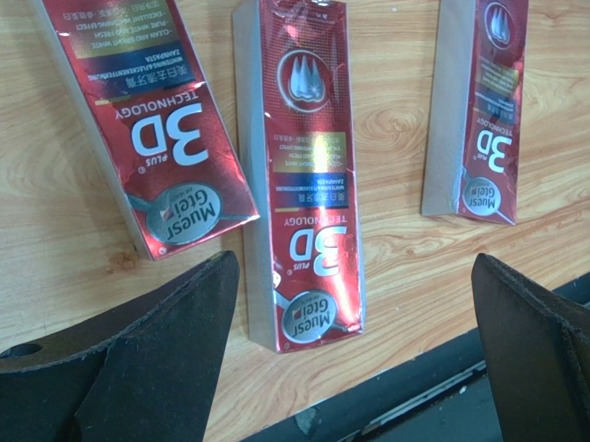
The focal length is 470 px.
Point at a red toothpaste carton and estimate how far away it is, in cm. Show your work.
Pixel: (128, 63)
Opposite edges: (77, 104), (194, 54)
Size in the image = √((194 − 77)² + (104 − 54)²) = 127 px
Actual size ≈ 5.7 cm
Distance = focal length × actual size / size in the image = 470 × 5.7 / 127 = 21.1 cm
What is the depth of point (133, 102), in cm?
21.3
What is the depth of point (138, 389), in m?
0.081
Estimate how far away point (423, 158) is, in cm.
35.1
